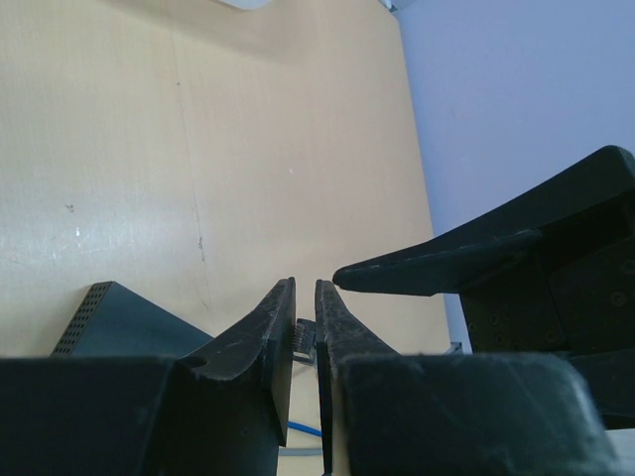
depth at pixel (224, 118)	36.7 centimeters
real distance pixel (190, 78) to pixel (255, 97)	8.3 centimeters
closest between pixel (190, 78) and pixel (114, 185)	pixel (114, 185)
